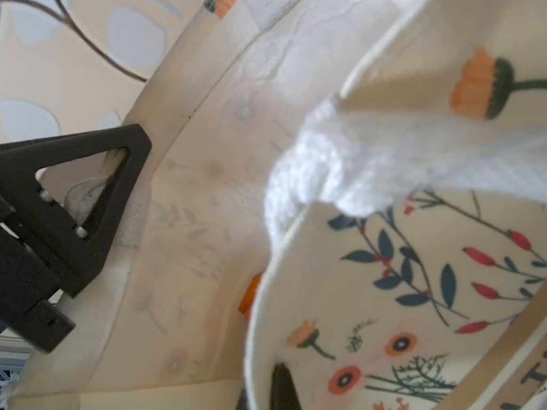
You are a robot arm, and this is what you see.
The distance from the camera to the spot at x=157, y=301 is 0.195 m.
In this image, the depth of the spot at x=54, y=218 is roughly 0.134 m.
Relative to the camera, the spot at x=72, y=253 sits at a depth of 0.139 m.
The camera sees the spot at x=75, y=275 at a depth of 0.141 m.
